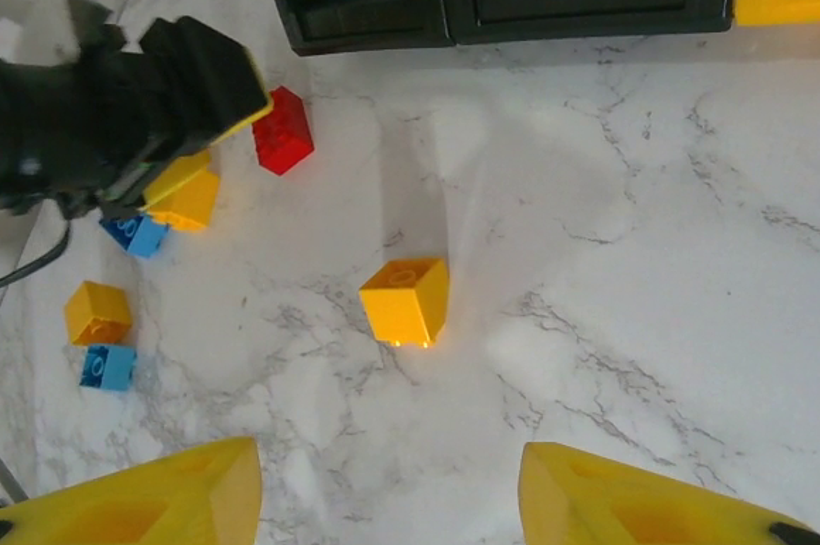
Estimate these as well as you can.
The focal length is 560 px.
Would the yellow cube seen at x=187, y=208 mostly fit inside a crop of the image's right half? no
If a flashlight at the blue lego seen at x=109, y=363 were aimed straight at the yellow lego seen at x=405, y=298, which way across the photo would its beam point, right or left? right
Fill the blank with left or right so the sentence is correct for the camera view: 'The gripper is not to the ___ of the yellow cube seen at x=187, y=208.' left
If the image were spun half a turn in its own plane, would the yellow lego seen at x=405, y=298 lie to the left or right of the blue lego seen at x=109, y=363? left
If this photo were converted to a disparity image with closer points shown lighter, which would be darker, the blue lego seen at x=109, y=363 or the yellow lego seen at x=405, y=298? the blue lego
Consider two claims. First: the yellow lego seen at x=405, y=298 is farther from the lens than the blue lego seen at x=109, y=363. Second: the blue lego seen at x=109, y=363 is farther from the lens than the yellow lego seen at x=405, y=298. Which one is correct, the second claim or the first claim? the second claim
